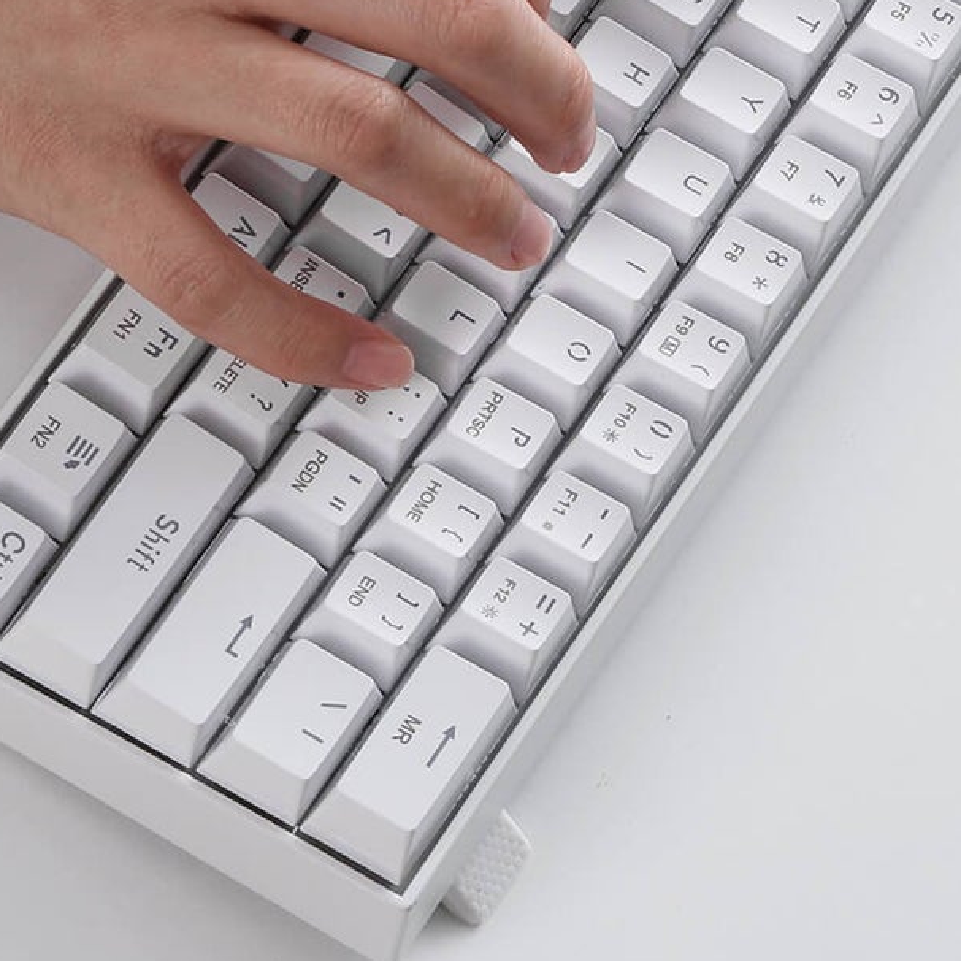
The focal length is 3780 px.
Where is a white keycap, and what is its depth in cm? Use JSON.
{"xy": [124, 562], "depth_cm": 62.3}
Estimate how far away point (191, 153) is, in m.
0.65
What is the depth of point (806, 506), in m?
0.67
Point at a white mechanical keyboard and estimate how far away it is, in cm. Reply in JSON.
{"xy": [655, 310], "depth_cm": 64.6}
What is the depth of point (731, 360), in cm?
64.2
